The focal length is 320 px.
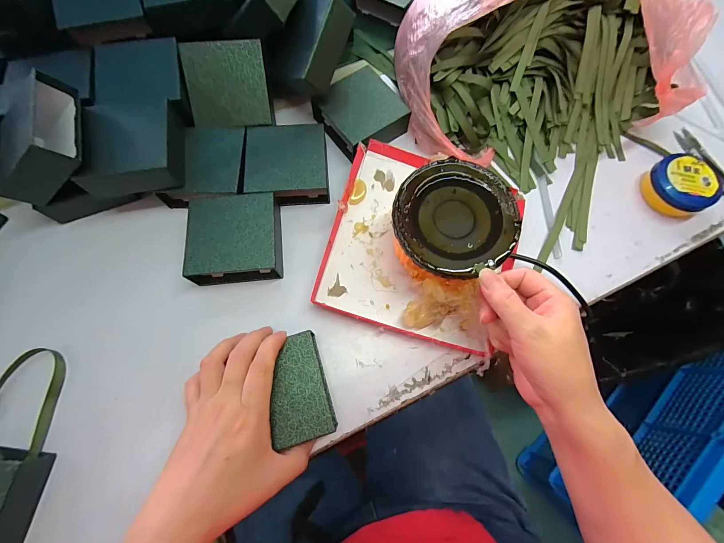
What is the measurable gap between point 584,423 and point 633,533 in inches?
3.31

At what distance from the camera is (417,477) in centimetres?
40.4

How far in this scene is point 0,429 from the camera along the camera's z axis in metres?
0.31

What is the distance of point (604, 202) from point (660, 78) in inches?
5.17

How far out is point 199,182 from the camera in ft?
1.16

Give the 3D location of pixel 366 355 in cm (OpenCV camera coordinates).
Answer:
(0.5, 8.7, 33.4)

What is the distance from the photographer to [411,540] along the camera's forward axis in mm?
330

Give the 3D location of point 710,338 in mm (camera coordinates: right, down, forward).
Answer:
(780, 150, 713)

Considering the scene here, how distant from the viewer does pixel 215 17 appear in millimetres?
390

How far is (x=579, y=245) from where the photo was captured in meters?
0.38

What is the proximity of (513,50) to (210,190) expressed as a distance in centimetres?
41.3

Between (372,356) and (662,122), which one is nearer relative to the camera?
(372,356)

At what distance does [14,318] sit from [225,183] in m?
0.30

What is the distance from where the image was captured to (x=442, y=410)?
43.1cm

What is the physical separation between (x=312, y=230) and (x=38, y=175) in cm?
26.1

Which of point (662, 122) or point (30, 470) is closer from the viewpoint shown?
point (30, 470)

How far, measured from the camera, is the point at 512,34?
41.1 centimetres

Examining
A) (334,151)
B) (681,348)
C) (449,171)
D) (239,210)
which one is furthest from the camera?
(681,348)

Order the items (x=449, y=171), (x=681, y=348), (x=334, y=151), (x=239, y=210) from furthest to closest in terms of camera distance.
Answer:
(x=681, y=348), (x=334, y=151), (x=239, y=210), (x=449, y=171)

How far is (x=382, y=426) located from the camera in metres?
0.45

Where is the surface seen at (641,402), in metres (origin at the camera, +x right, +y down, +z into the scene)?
(0.673, 0.316, 0.769)

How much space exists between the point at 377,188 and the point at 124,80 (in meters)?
0.31

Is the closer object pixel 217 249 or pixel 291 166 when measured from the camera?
pixel 217 249
